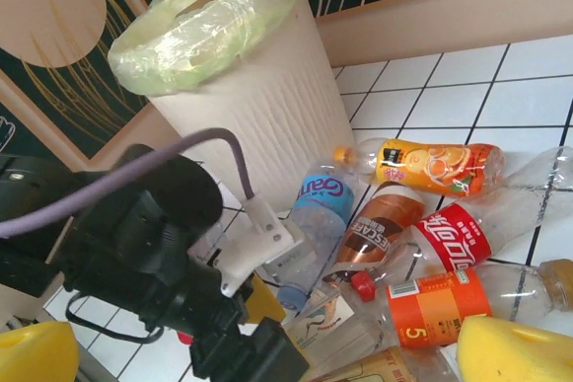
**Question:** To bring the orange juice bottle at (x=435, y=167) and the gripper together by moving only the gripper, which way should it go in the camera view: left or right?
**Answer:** right

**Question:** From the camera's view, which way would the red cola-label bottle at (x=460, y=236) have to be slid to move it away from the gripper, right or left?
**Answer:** right

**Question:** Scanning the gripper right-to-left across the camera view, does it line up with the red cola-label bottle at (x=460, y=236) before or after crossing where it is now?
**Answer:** before

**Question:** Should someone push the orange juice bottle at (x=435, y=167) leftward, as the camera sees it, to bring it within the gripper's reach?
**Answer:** yes

